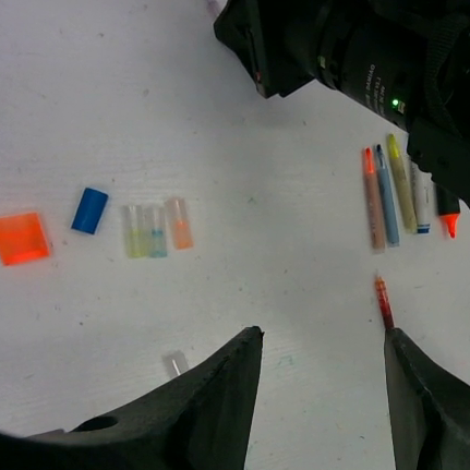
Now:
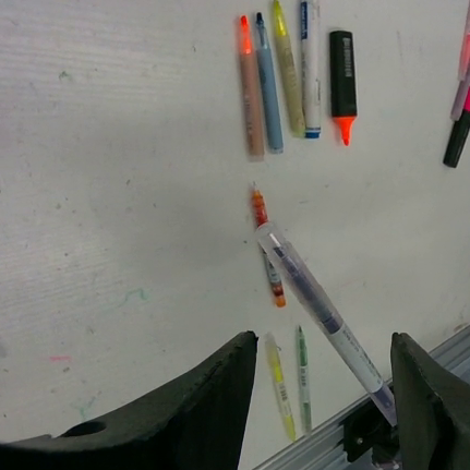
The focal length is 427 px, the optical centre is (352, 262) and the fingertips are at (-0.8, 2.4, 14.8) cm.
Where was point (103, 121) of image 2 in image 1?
[272, 228]
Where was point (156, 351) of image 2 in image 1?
[299, 411]
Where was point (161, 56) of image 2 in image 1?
[311, 181]
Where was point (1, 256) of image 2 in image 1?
[204, 325]
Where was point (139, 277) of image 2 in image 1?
[289, 346]
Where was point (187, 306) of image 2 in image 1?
[323, 373]
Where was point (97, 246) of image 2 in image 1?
[263, 320]
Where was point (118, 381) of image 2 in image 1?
[269, 433]
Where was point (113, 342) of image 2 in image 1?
[268, 399]
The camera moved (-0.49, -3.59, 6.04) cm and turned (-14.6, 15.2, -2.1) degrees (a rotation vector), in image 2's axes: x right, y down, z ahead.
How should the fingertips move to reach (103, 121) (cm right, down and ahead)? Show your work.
Match in image 1: (272, 228)
Lens distortion: too large to triangulate
Estimated depth ≈ 26.6 cm
Right of the camera ≈ -15.8 cm
Down from the camera ≈ -8.9 cm
From the fingertips = (right, down, depth) − fingertips = (-15.8, -8.9, 26.6) − (-0.8, 2.4, 14.8) = (-15.0, -11.3, 11.8) cm
Would closing now pinch that exact spot? no
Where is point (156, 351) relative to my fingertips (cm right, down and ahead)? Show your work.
Match in image 1: (299, 411)
Lens distortion: small
Corrected for the turn = (299, 411) rotated by (14.6, -15.2, 2.1) degrees = (179, 298)
Shift in y = 298 − 351 = -53 px
Pixels from centre = 298 − 262 = 36 px
Depth = (focal length × move down − pixels from centre × move ahead) / shift = (427 × (-3.59) − 36 × 6.04) / (-53) = (-1532.93 − 217.44) / (-53) = -1750.37 / (-53) = 33.0 cm
Right of the camera ≈ -15.3 cm
Down from the camera ≈ 6.9 cm
From the fingertips = (right, down, depth) − fingertips = (-15.3, 6.9, 33.0) − (-0.8, 2.4, 14.8) = (-14.5, 4.5, 18.2) cm
Would closing now pinch that exact spot? no
